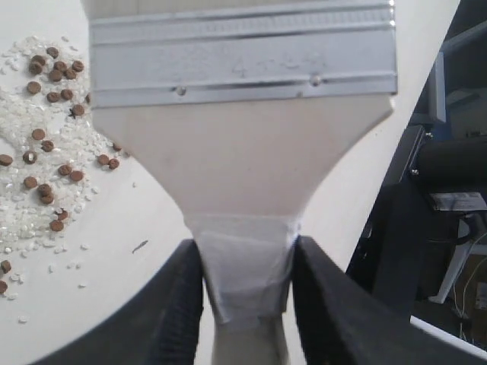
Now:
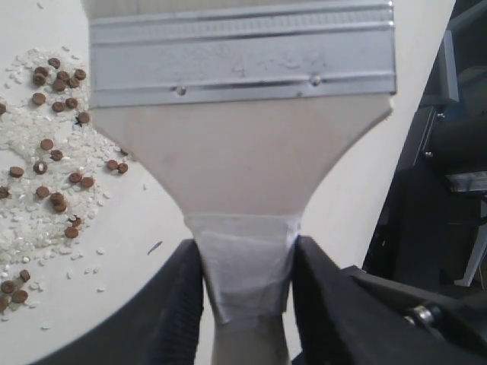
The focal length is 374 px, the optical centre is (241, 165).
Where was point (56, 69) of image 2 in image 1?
[54, 59]
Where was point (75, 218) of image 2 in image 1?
[62, 211]
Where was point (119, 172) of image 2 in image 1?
[110, 168]
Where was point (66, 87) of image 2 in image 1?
[62, 78]
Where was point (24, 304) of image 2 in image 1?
[3, 295]
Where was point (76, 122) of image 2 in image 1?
[70, 114]
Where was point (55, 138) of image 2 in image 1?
[48, 128]
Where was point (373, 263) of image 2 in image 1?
[354, 275]
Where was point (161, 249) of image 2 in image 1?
[146, 248]
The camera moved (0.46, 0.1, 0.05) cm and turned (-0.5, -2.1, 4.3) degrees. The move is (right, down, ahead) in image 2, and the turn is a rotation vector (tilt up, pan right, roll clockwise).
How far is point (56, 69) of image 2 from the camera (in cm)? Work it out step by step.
Same point in image 1: (54, 59)
Lens distortion: small
Without the rotation = (54, 59) rotated by (0.5, 2.1, -4.3) degrees = (63, 71)
Disparity in x = 63 − 56 = 7 px, too small to triangulate
Estimated depth ≈ 25.7 cm
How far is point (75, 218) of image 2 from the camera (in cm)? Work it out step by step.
Same point in image 1: (62, 211)
Lens distortion: small
Without the rotation = (62, 211) rotated by (0.5, 2.1, -4.3) degrees = (82, 220)
Disparity in x = 82 − 75 = 7 px, too small to triangulate
Estimated depth ≈ 24.8 cm
